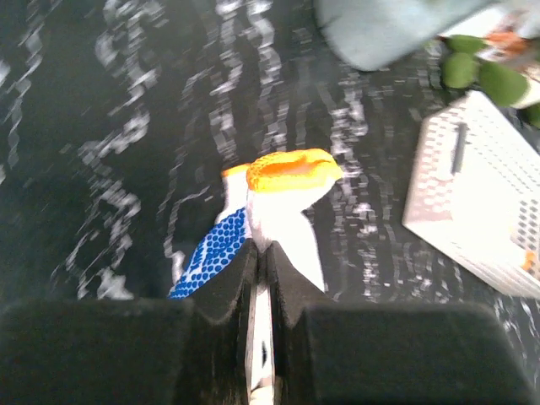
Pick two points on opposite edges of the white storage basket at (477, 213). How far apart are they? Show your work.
Real size ~ 26.3 cm
Edge pixels: (471, 92), (471, 271)
Apparent size = 271 - 92 = 179 px
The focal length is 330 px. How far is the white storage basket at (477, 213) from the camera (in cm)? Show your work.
Depth = focal length * real size / apparent size = 330 * 26.3 / 179 = 48.5 cm
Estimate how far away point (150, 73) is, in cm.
31.7
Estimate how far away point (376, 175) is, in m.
0.45
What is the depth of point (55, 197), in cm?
26.1
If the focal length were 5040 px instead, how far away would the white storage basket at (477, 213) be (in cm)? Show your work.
Depth = focal length * real size / apparent size = 5040 * 26.3 / 179 = 740.5 cm
